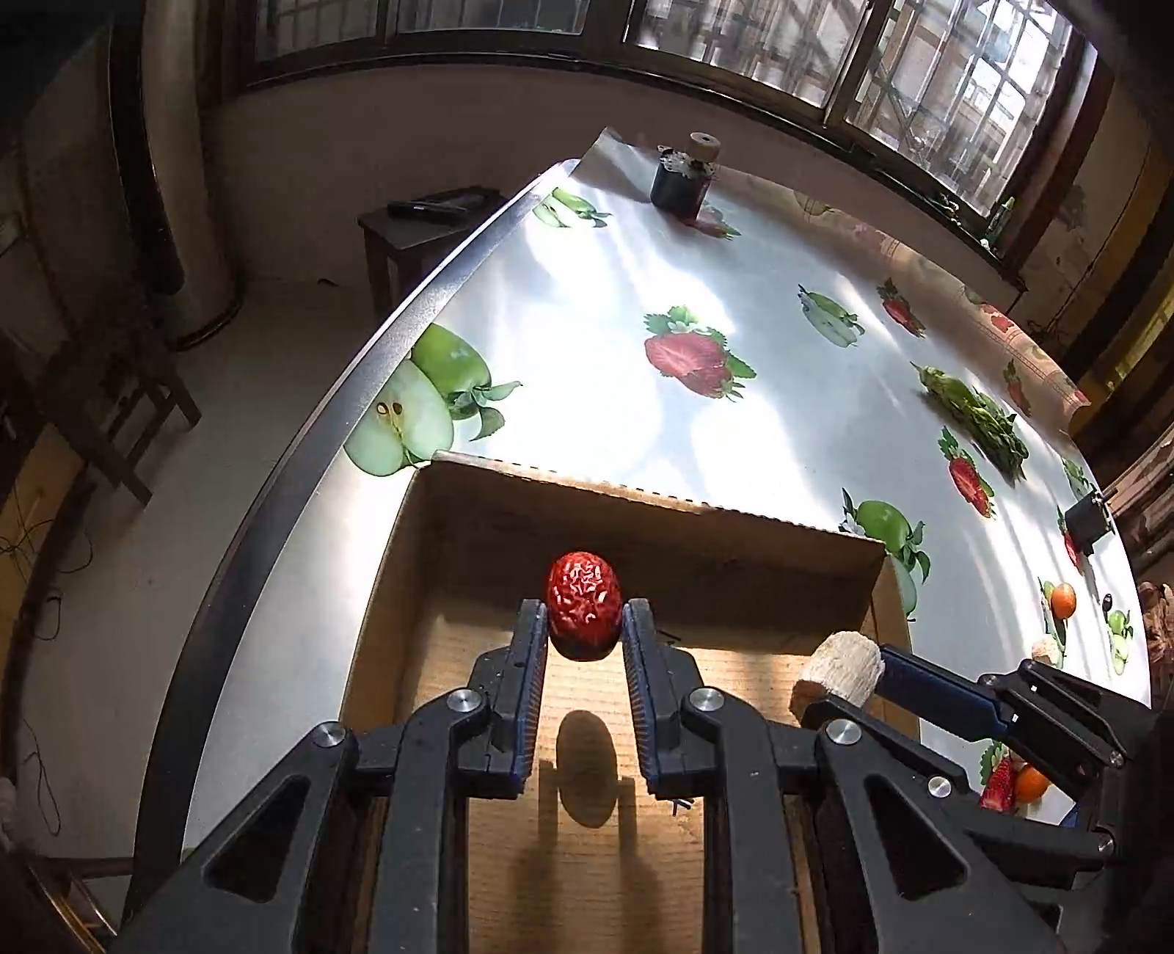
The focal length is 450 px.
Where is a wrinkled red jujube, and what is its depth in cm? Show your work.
Location: (584, 602)
Edge pixels: (584, 551), (584, 661)
Apparent size = 661 - 551 = 110 px
Real size: about 3.1 cm
Distance = focal length * real size / apparent size = 450 * 3.1 / 110 = 12.7 cm
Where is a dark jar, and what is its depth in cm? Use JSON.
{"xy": [681, 184], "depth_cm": 37.1}
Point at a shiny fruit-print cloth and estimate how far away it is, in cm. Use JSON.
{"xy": [734, 279], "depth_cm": 34.4}
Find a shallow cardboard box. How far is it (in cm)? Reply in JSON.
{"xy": [661, 507], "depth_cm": 16.7}
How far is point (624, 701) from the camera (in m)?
0.15
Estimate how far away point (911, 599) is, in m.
0.21
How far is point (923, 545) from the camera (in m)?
0.23
